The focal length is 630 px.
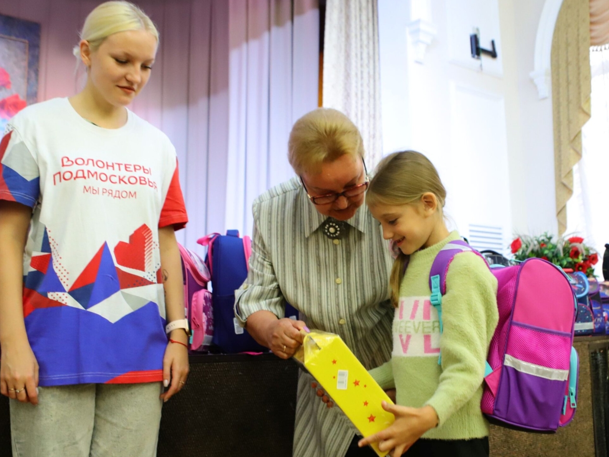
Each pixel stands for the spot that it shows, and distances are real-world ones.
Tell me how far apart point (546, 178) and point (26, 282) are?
5624 mm

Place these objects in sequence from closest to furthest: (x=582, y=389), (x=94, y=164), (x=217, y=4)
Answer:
(x=94, y=164), (x=582, y=389), (x=217, y=4)

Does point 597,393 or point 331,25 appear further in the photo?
point 331,25

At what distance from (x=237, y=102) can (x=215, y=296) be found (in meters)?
3.35

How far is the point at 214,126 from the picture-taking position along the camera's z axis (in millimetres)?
5616

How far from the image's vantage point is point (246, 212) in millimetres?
5014

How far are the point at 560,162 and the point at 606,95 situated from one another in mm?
746

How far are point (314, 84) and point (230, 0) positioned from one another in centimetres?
99

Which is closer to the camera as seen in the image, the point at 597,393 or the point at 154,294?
the point at 154,294

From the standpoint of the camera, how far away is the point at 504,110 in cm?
603

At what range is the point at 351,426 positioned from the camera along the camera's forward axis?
1.31m

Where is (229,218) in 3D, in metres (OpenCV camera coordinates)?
(-0.59, -0.08, 5.01)

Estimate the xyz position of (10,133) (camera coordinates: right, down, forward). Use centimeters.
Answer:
(-56, -18, 124)

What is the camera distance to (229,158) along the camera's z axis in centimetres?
505

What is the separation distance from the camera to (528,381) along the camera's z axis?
1.23m

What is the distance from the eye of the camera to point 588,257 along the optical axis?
147 inches

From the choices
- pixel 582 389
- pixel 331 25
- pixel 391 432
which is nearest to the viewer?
pixel 391 432

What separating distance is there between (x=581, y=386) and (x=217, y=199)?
3.60 meters

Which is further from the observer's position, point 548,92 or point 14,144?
point 548,92

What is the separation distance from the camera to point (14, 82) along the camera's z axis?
5.19 metres

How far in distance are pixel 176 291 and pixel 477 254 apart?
2.17 feet

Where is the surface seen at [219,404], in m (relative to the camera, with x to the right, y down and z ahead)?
(-0.23, 0.49, 1.77)

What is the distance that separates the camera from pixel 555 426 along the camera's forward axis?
1.30 metres
